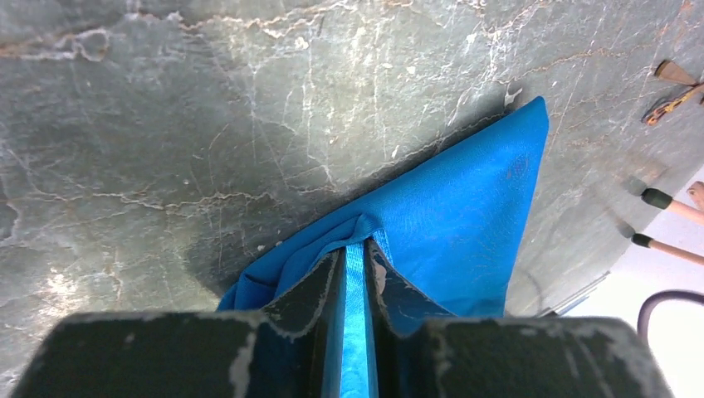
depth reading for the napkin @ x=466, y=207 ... 173mm.
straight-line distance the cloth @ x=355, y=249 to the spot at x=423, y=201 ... 37mm.
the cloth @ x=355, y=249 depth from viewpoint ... 140mm.
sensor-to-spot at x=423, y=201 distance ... 154mm.
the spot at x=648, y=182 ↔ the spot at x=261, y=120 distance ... 481mm.
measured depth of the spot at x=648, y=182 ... 413mm.
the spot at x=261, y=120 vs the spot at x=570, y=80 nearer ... The spot at x=261, y=120.
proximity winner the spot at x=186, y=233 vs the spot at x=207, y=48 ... The spot at x=207, y=48.
